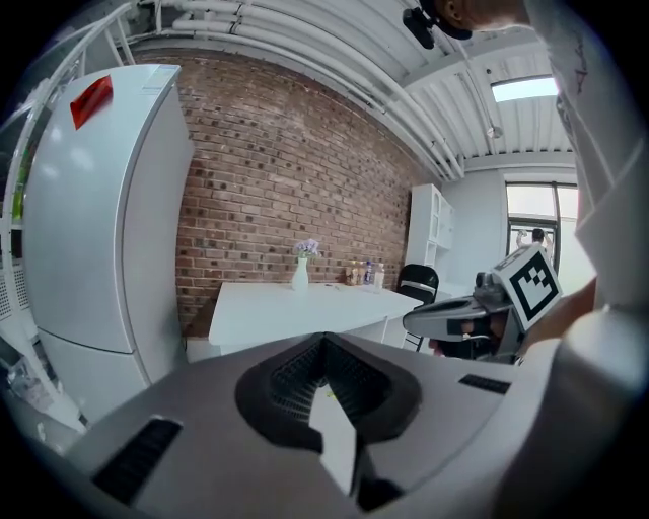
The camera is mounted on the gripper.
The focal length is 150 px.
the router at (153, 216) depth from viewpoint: Can't see any router
depth excess of point (359, 155) over the desk at (303, 305): 21.3 inches
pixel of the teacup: Not found
